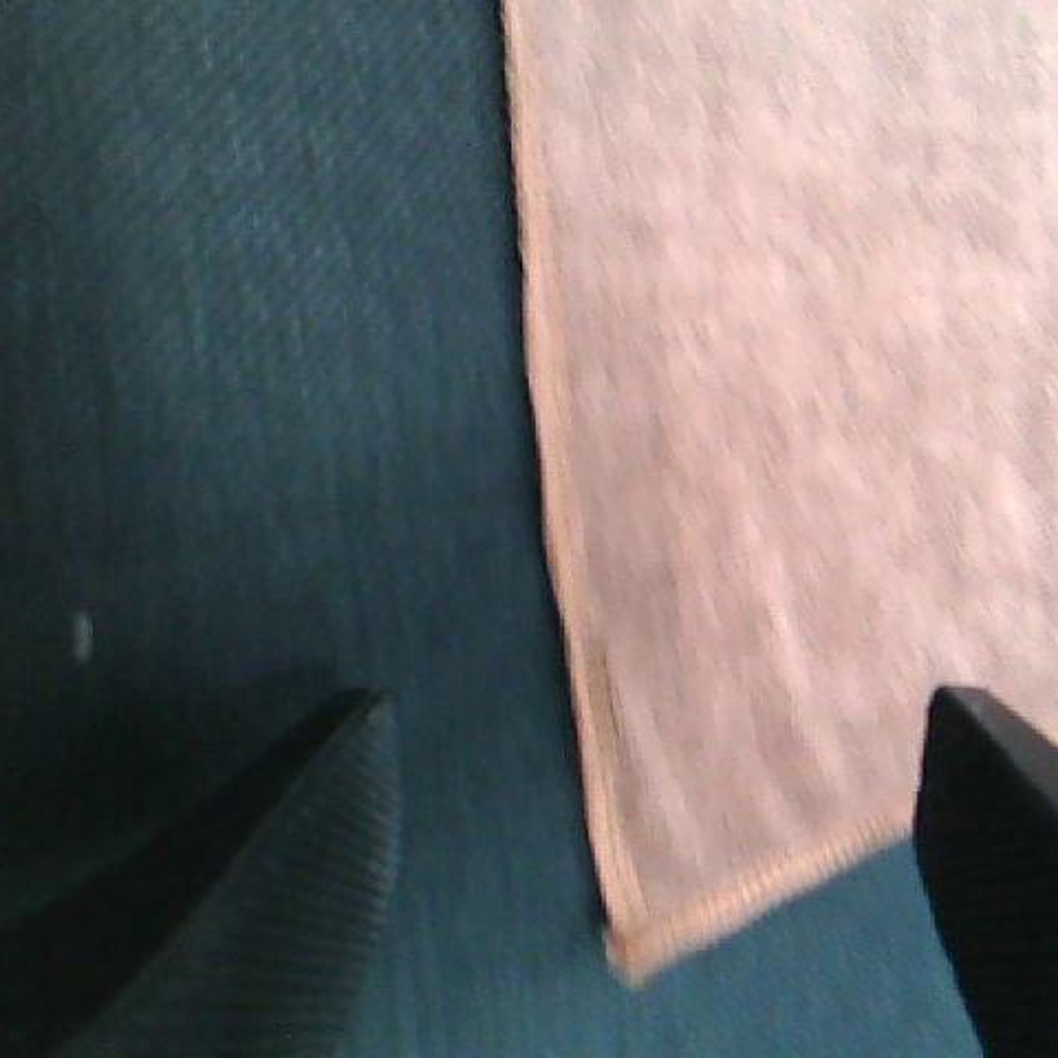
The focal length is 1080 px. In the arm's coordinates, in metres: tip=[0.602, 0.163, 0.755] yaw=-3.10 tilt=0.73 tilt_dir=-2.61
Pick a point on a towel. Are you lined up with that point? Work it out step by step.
Towel: pixel (907, 422)
Where the gripper would land if lowered straight down: (484, 699)
Gap right in the image ≈ 0.098 m
Gap up in the image ≈ 0.040 m
Image right, in the arm's axes = (cos(yaw), sin(yaw)) = (cos(-3.10), sin(-3.10)) = (-0.999, -0.042)
Image up, in the arm's axes = (-sin(yaw), cos(yaw)) = (0.042, -0.999)
Move = gap right × image right + gap up × image up = 0.098 × (-0.999, -0.042) + 0.040 × (0.042, -0.999) = (-0.096, -0.044) m
Target = tip + move = (0.602, 0.163) + (-0.096, -0.044) = (0.506, 0.119) m
Length of the move = √((-0.096)² + (-0.044)²) = 0.106 m
Lined up (within 0.02 m)? 0.106 ≥ 0.02, so no
